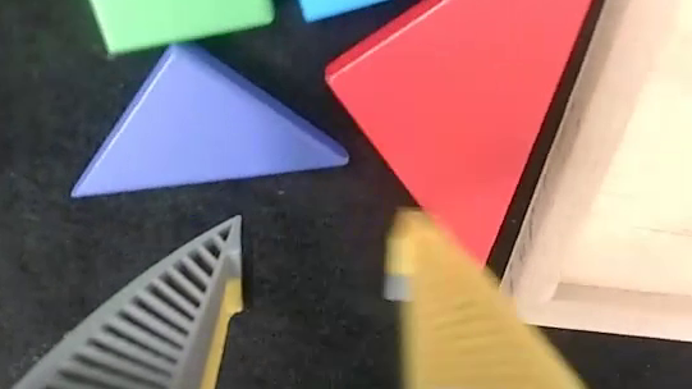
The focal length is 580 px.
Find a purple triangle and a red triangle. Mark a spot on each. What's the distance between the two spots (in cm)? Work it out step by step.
Purple triangle: pixel (196, 127), depth ≈ 13.5 cm
Red triangle: pixel (496, 69), depth ≈ 12.7 cm
Gap in the image plane ≈ 6.8 cm
Depth gap = 13.5 − 12.7 = 0.8 cm
Distance = √(gap in the image plane² + depth gap²) = √(6.8² + 0.8²) = 6.8 cm
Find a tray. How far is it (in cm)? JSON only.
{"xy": [631, 218], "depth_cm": 14.9}
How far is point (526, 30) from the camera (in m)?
0.123
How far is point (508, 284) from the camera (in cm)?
16.1
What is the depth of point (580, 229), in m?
0.147
